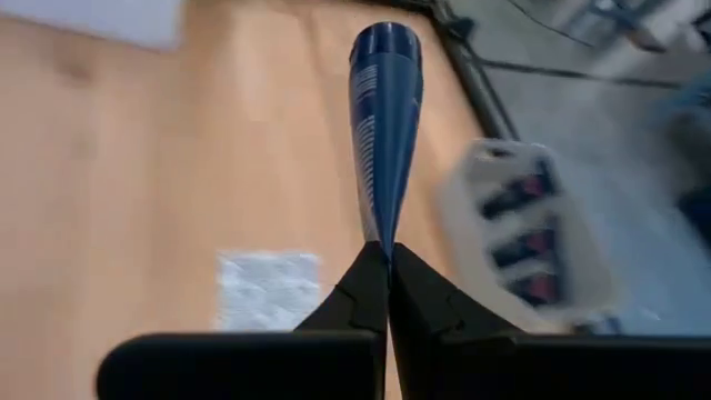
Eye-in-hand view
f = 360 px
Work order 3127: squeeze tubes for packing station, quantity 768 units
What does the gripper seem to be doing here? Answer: It seems to be picking up and moving an item, perhaps to or from the container on the right.
So how far away from us is the dark blue tube at pixel (384, 122) in this picture? Answer: 5 in.
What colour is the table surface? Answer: The table surface is a light, tan wood colour.
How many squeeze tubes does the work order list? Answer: The work order lists 768 units.
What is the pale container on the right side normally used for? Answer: Holding or carrying items
As seen in the photo, which lies farther from the camera: the spot at pixel (31, 195) or the spot at pixel (369, 311)? Answer: The spot at pixel (31, 195).
